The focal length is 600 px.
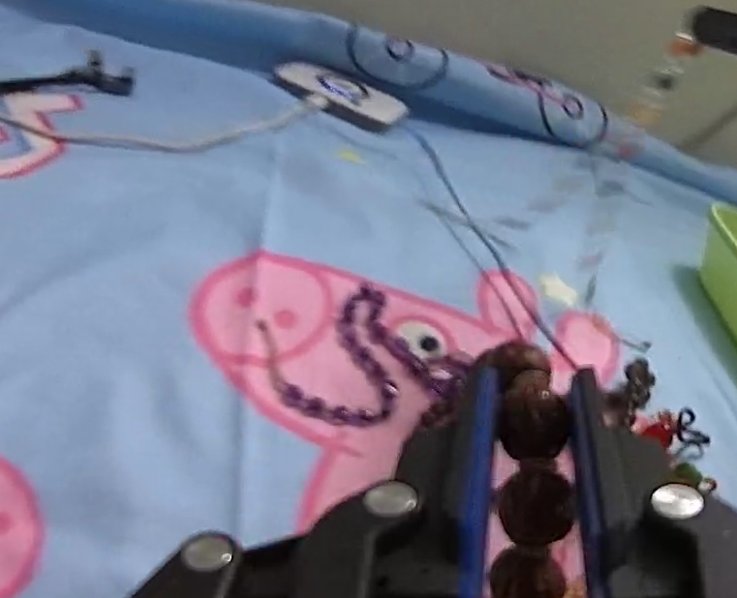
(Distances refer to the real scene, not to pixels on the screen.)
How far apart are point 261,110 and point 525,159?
0.677 feet

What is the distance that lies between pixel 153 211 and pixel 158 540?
0.163 meters

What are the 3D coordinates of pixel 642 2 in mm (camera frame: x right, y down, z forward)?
(222, -254, 423)

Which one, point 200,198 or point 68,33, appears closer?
point 200,198

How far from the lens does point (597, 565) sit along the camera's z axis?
69 millimetres

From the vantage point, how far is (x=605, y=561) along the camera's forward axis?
0.068 m

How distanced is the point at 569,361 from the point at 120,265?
22.0 cm

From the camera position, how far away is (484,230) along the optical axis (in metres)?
0.357

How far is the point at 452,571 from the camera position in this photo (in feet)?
0.239

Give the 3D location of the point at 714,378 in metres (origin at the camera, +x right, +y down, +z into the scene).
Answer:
(0.201, 0.051, 0.310)

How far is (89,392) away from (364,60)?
0.332 m

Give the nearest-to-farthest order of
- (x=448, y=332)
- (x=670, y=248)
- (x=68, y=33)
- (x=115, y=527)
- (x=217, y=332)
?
(x=115, y=527)
(x=217, y=332)
(x=448, y=332)
(x=68, y=33)
(x=670, y=248)

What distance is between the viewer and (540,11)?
1.415ft

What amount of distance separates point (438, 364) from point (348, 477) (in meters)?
0.076

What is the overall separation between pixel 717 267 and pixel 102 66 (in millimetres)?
448

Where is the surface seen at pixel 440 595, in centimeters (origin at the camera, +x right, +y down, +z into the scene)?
(0.7, 3.8, 7.0)

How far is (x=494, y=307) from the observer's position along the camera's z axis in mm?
304

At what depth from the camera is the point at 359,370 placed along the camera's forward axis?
24.9 cm

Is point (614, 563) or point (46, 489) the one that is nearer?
point (614, 563)

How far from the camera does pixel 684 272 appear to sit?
0.400 meters

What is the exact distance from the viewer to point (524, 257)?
348 millimetres

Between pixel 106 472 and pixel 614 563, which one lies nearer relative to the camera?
pixel 614 563

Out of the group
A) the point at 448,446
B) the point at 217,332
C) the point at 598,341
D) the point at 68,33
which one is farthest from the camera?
the point at 68,33
